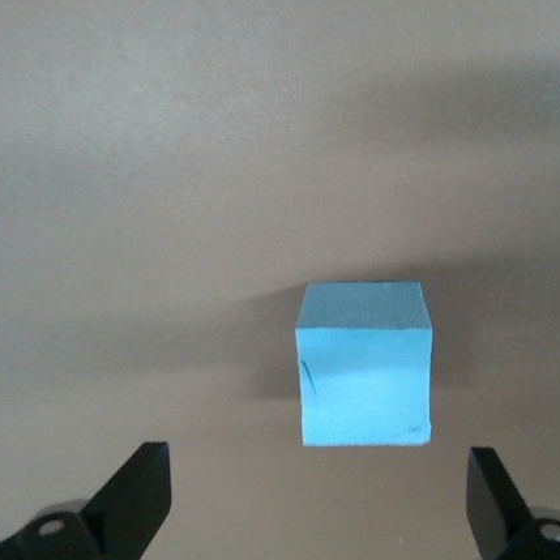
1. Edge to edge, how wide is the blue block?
5.5 centimetres
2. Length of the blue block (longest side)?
7.9 centimetres
